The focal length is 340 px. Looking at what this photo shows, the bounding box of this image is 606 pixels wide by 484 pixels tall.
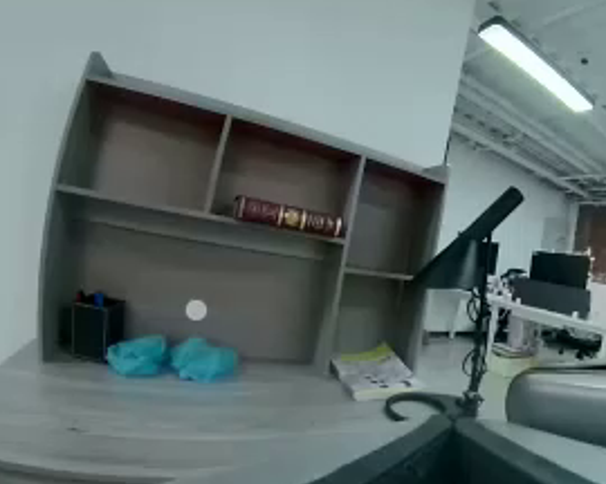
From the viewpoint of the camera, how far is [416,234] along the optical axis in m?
0.945

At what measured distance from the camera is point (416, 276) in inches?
25.73

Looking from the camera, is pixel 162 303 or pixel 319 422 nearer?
pixel 319 422

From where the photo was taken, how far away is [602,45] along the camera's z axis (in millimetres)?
1568

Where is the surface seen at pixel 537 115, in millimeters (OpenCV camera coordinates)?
(2212, -1341, 2694)

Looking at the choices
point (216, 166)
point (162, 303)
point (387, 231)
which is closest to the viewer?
point (216, 166)

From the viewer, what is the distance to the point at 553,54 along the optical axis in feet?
6.345

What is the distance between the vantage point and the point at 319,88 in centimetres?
90.4

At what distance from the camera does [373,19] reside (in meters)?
0.924

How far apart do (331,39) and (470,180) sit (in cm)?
326.2

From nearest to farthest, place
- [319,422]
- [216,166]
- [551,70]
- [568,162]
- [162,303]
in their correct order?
[319,422] < [216,166] < [162,303] < [551,70] < [568,162]

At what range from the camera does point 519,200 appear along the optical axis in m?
0.603

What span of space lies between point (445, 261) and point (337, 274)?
0.873 feet

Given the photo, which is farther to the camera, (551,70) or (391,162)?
(551,70)

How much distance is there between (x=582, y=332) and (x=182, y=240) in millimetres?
3652

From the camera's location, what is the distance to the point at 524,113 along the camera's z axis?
107.78 inches

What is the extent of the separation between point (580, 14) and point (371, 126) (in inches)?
76.97

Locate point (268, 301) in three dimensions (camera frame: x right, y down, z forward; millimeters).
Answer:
(-90, 147, 888)

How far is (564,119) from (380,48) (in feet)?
9.496

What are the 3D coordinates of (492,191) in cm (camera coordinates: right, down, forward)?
(224.5, -65.5, 365.0)

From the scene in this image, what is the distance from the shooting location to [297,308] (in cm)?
90.5

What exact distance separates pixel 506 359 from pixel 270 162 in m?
2.758
